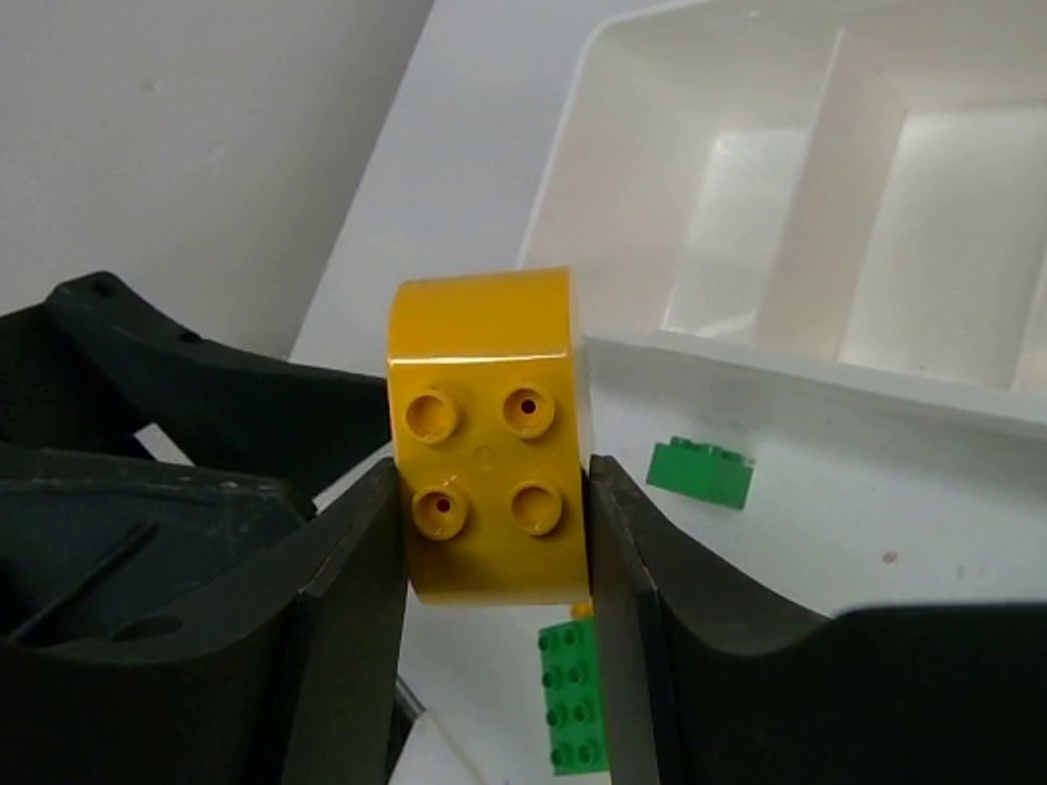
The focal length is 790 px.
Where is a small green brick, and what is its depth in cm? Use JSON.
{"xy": [568, 646], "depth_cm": 35.2}
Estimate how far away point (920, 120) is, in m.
0.322
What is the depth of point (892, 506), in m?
0.297
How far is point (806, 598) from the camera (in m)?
0.312
